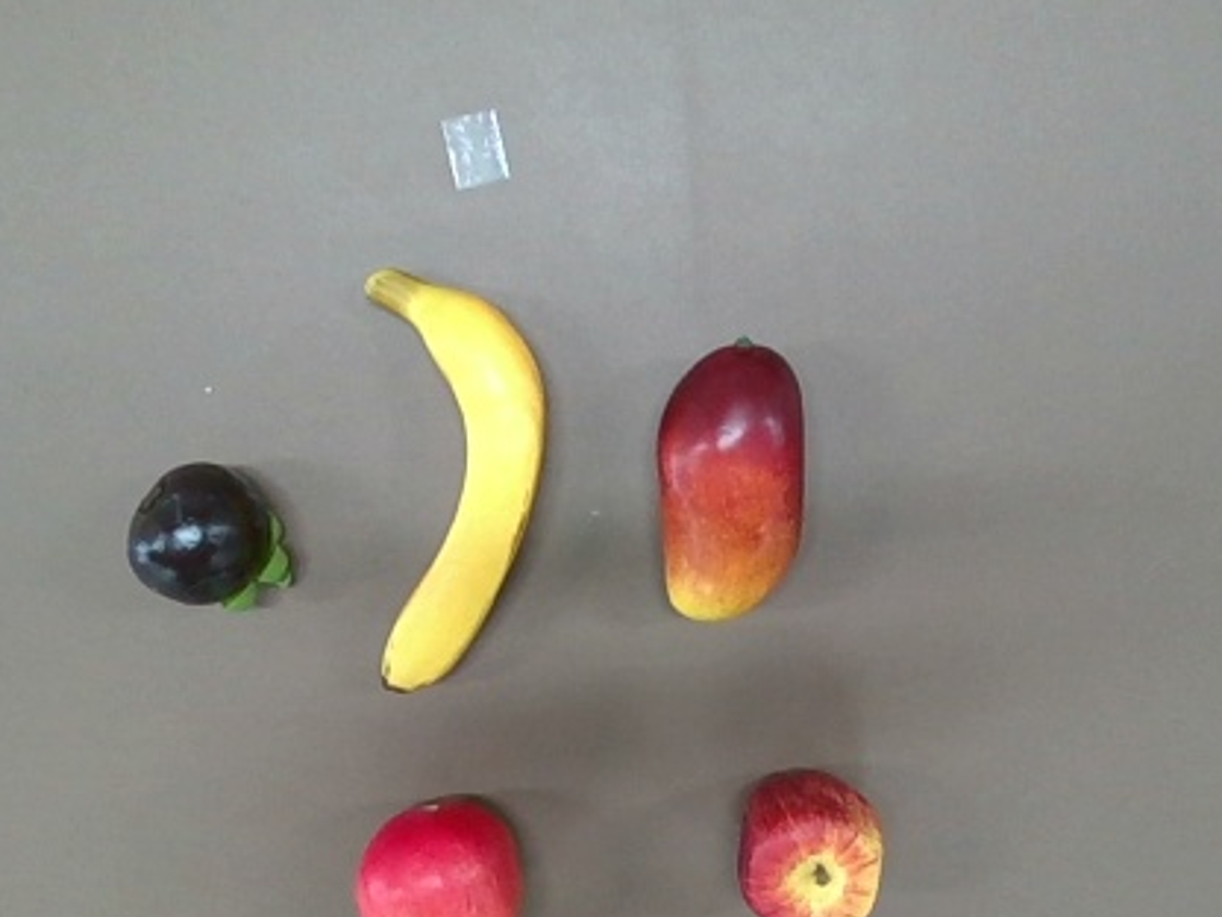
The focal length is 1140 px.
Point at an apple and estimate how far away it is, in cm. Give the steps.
Location: (812, 850)
Endpoints: (742, 841), (879, 862)
Size in the image = √((879 - 742)² + (862 - 841)²) = 139 px
Real size ≈ 6.1 cm
Depth = focal length × real size / size in the image = 1140 × 6.1 / 139 = 50.0 cm
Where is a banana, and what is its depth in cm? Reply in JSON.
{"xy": [486, 360], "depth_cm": 48.7}
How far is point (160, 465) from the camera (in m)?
0.53
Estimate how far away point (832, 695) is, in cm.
55.0
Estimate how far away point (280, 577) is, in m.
0.53
